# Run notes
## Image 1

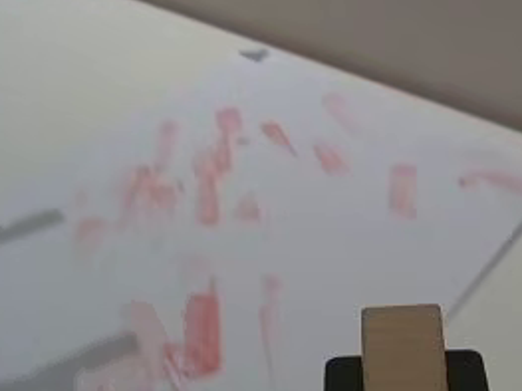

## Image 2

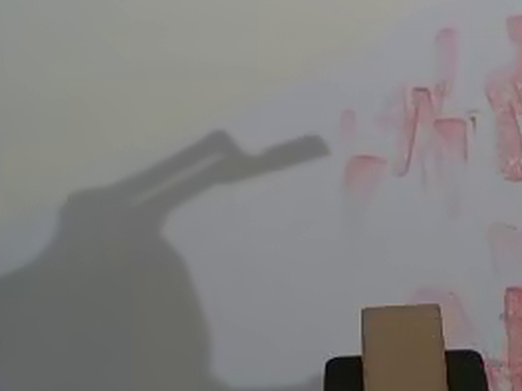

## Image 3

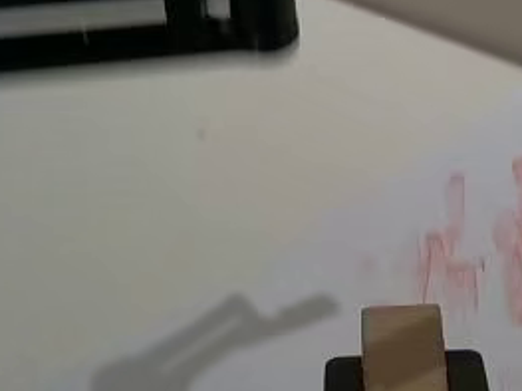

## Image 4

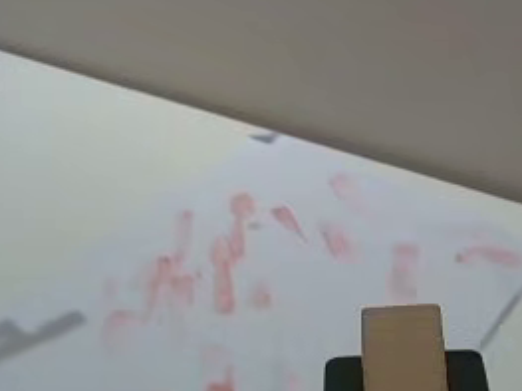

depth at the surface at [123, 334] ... 39 cm
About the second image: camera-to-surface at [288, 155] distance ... 27 cm
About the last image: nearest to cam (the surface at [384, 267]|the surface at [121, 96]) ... the surface at [384, 267]
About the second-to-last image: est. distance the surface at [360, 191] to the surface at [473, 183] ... 5 cm
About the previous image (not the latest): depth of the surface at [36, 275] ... 31 cm
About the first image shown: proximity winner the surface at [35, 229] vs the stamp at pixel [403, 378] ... the stamp at pixel [403, 378]
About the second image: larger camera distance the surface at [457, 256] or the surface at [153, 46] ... the surface at [153, 46]
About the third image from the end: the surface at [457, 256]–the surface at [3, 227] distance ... 14 cm
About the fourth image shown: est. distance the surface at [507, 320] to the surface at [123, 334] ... 19 cm
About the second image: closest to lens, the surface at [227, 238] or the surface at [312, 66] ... the surface at [227, 238]
